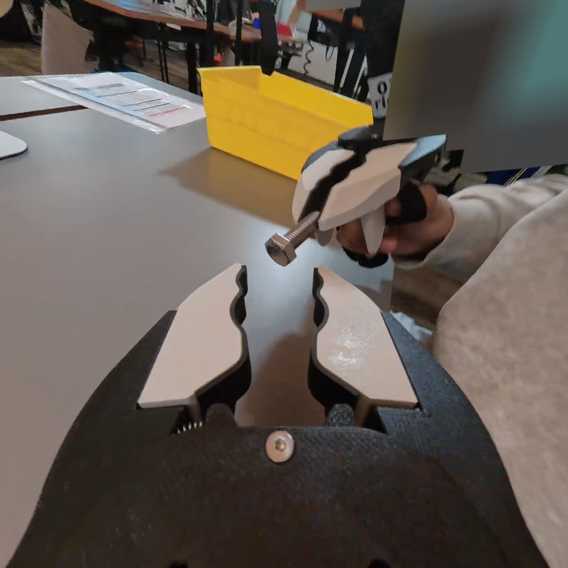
Operator: farther from camera: pixel (460, 321) or pixel (279, 515)?
Robot: pixel (460, 321)
Operator: Quick one: pixel (134, 24) nearer the lens than pixel (537, 349)?
Robot: No
Operator: Depth to pixel (94, 26), please. In meters, please. Roughly is fine.
Robot: 1.67
Operator: Give the depth of pixel (240, 233) relative to the camera. In meters, please. Roughly is fine.
Robot: 0.29
Operator: What's the distance from my viewpoint to pixel (87, 79)? In meters, please. Roughly is fine.
Robot: 0.52
Operator: distance from pixel (94, 26) to pixel (460, 321)? In meters, please. Roughly is fine.
Robot: 2.77
